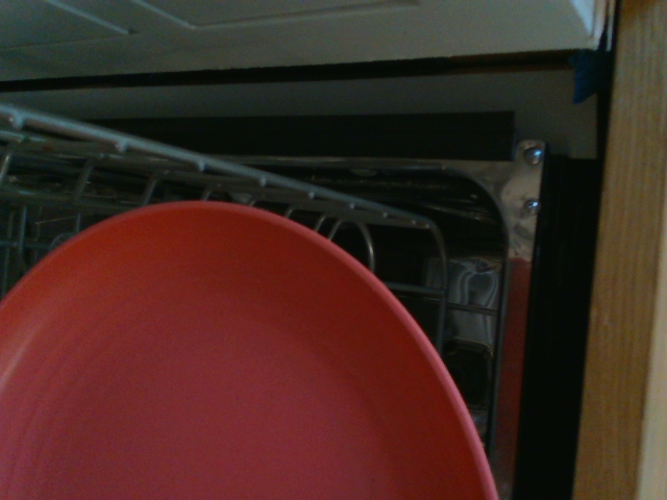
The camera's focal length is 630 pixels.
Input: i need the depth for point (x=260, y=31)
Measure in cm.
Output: about 31.9 centimeters
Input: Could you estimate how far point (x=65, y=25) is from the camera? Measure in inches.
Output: about 13.3 inches
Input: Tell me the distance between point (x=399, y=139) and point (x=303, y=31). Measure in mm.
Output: about 91 millimeters
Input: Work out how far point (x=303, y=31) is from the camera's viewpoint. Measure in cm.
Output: about 31.2 centimeters
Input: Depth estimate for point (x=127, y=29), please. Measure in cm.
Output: about 33.8 centimeters
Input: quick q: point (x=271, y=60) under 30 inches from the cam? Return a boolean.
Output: true
